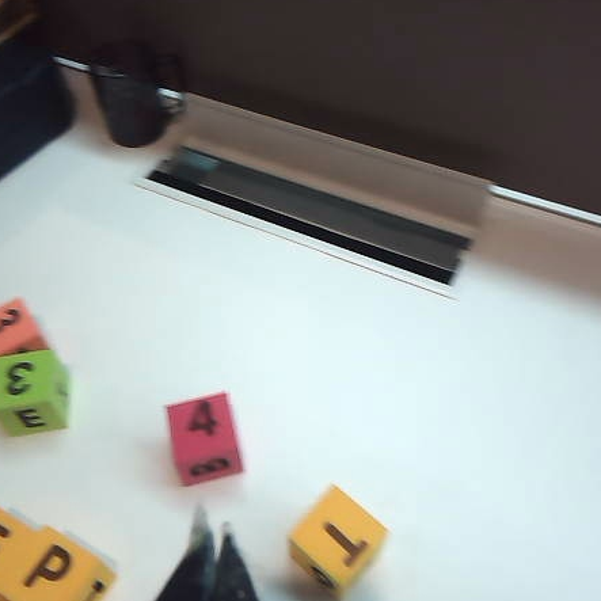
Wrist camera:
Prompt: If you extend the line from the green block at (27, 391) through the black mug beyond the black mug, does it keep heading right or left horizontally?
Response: right

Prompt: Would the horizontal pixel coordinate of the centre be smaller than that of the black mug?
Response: no

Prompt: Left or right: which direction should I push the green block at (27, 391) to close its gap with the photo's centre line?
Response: right

